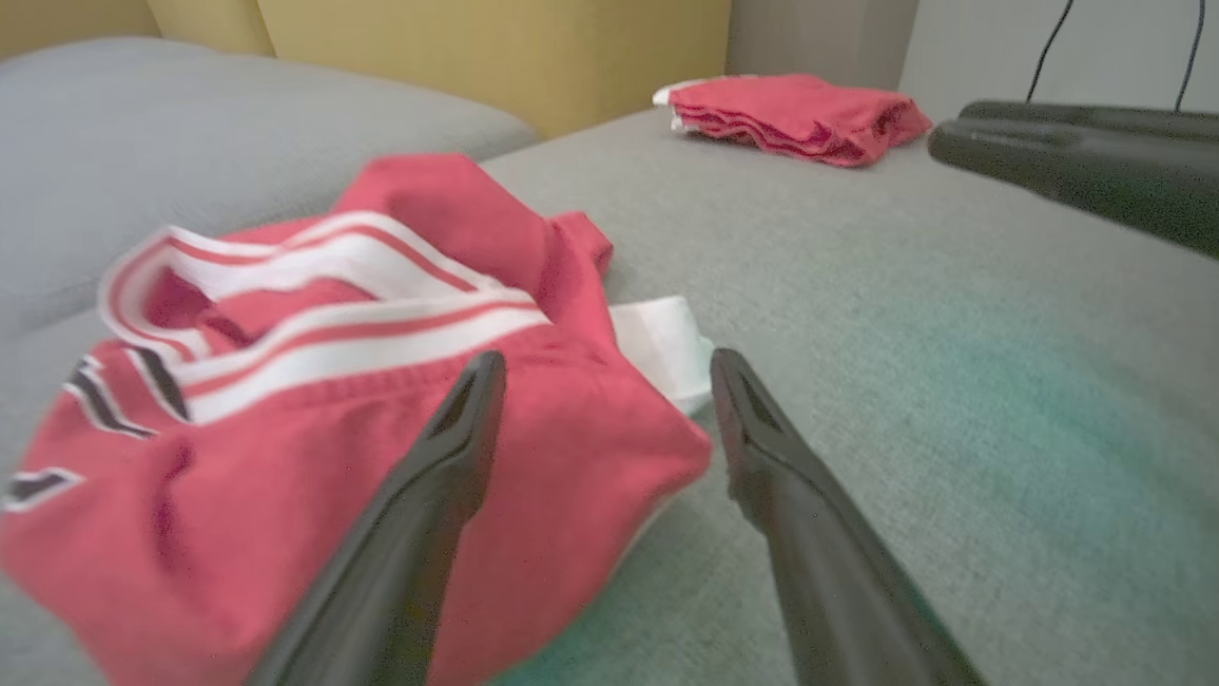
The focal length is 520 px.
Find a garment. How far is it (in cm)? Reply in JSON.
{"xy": [806, 119], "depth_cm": 36.1}
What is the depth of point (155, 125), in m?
0.59
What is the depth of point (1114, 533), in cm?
15.0
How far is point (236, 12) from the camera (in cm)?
126.7
